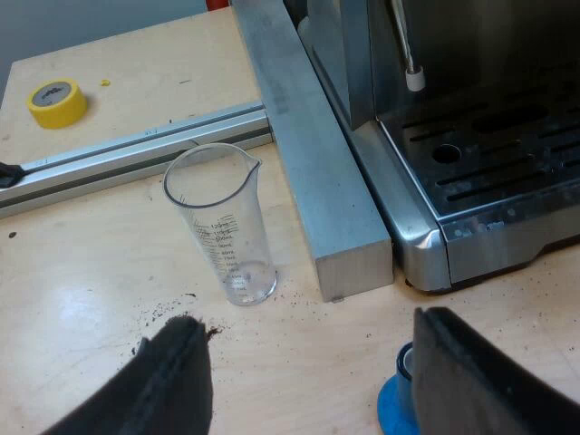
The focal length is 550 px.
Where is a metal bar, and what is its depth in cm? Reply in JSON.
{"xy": [313, 153], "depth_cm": 41.5}
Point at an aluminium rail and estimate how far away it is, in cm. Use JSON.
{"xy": [128, 153], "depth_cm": 48.9}
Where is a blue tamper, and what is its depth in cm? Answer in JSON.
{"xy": [399, 399], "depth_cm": 29.6}
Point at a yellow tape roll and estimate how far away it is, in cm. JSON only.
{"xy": [58, 101], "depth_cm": 57.3}
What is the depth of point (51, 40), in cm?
79.9
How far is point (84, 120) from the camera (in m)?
0.58
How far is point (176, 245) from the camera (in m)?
0.45
